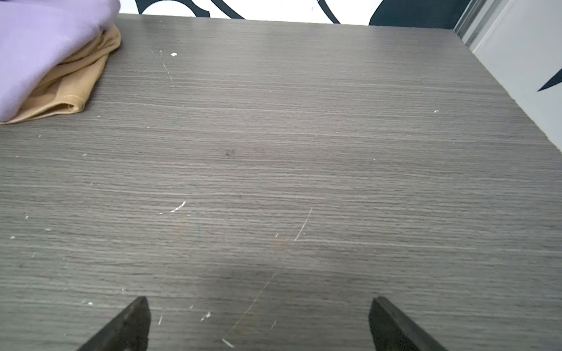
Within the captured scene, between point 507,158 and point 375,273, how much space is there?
0.18 m

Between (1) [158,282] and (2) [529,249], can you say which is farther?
(2) [529,249]

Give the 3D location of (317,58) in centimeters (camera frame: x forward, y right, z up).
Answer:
(30.5, 4.7, 14.4)

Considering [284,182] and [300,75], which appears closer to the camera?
[284,182]

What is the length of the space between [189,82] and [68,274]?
0.659ft

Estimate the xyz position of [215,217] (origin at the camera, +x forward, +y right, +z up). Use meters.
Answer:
(0.161, -0.049, -0.029)

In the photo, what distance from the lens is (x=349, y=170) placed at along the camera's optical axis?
198mm

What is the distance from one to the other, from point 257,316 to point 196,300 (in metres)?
0.04

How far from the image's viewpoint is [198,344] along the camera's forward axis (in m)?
0.12

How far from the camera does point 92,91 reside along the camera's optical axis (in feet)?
0.76

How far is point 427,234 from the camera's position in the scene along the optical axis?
170 mm

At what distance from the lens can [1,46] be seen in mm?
196

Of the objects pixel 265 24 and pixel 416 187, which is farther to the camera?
pixel 265 24

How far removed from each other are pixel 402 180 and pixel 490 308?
9.1 centimetres

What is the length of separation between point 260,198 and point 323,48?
9.67 inches

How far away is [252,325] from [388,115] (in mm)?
224

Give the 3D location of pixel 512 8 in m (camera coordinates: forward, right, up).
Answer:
(0.360, 0.332, 0.225)

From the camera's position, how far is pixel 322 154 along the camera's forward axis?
0.677 ft

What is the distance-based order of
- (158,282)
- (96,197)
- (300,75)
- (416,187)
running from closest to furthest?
(158,282) → (96,197) → (416,187) → (300,75)

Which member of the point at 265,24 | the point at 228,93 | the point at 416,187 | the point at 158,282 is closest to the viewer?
the point at 158,282

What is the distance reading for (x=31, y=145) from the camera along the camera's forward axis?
7.21 inches

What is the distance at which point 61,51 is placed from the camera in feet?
0.68

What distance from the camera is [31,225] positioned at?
0.475 feet
